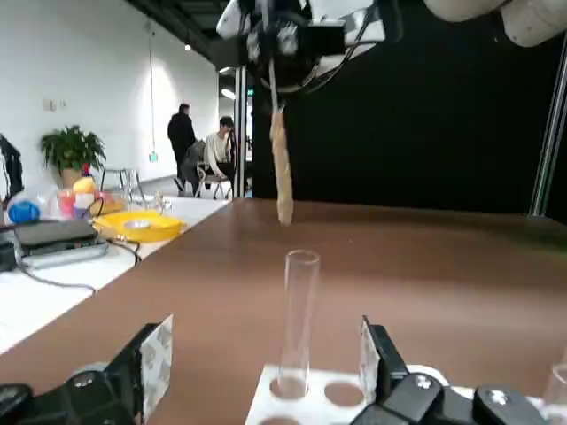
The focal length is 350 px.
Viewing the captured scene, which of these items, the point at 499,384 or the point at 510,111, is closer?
the point at 499,384

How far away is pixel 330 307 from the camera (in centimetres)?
51.0

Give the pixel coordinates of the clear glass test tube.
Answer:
(300, 319)

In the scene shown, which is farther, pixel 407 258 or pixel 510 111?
pixel 510 111

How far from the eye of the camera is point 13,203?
813mm

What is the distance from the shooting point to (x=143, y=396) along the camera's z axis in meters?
0.120

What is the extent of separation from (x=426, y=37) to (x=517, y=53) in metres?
0.322

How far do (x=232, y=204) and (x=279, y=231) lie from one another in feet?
1.305

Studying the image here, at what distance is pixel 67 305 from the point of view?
48.7 cm

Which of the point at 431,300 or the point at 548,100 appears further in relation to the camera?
the point at 548,100

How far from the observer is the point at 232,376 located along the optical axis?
0.353 meters

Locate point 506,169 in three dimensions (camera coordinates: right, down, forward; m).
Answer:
(0.833, -0.180, 1.284)

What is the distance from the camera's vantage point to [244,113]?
1.326 metres

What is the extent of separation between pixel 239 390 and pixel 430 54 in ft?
4.350

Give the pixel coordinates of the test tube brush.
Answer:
[282,169]

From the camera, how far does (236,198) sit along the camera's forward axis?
1400 millimetres

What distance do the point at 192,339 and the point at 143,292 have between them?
161 mm

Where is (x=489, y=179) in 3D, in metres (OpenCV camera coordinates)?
(0.779, -0.145, 1.301)

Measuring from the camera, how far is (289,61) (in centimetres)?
41.0
